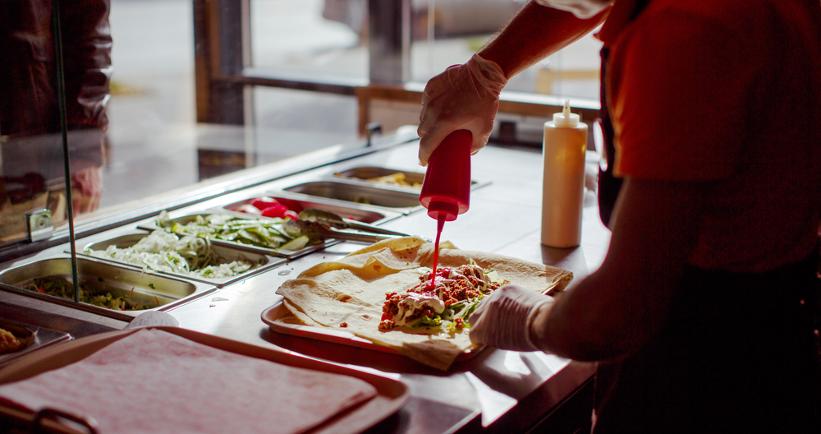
The actual distance between the yellow squeeze bottle seen at (563, 179) and the lavash wrap seen at (400, 274) is close to 0.3 m.
The distance between the lens and the lavash wrap seen at (400, 274) is 1.5 m.
The true length of the yellow squeeze bottle seen at (563, 179), not its pixel size, is 0.2 m.
Taking its longest dimension, the lavash wrap seen at (400, 274) measures about 0.4 m.
